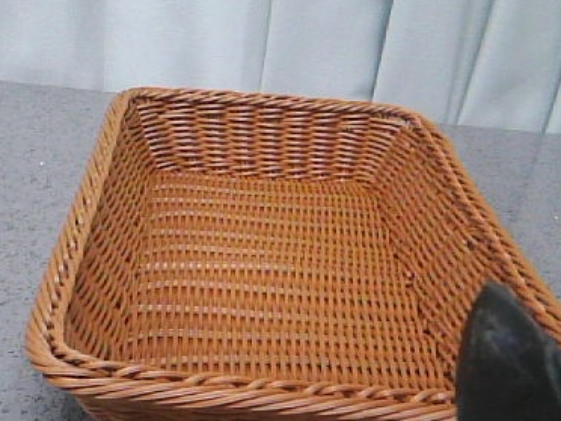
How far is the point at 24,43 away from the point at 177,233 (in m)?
0.335

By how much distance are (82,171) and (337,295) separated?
24.1cm

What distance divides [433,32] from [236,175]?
0.910 feet

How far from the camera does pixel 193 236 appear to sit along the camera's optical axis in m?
0.490

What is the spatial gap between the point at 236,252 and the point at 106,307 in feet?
0.386

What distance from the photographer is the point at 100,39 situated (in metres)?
0.717

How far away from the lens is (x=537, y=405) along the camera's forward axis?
0.086m

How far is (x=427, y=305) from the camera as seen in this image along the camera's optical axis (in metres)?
0.444

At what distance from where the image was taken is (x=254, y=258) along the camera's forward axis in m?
0.474

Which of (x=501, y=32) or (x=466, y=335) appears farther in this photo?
(x=501, y=32)

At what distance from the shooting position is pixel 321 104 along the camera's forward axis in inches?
22.71

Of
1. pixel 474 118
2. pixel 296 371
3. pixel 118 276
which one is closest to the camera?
pixel 296 371

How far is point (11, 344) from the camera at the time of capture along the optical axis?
38.2 centimetres

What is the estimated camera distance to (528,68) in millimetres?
773

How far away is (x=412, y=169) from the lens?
540 mm

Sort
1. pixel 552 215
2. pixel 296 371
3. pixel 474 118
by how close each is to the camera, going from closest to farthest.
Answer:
pixel 296 371, pixel 552 215, pixel 474 118

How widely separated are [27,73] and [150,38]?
127mm

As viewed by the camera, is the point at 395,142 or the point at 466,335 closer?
the point at 466,335

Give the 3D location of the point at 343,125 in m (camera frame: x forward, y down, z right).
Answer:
(0.581, -0.066, 0.049)

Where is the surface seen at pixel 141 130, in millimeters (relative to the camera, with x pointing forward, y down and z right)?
(550, -60, -105)

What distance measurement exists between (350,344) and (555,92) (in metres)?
0.493

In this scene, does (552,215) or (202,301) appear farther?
(552,215)

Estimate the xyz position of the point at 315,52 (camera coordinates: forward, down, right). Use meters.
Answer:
(0.735, -0.157, 0.035)
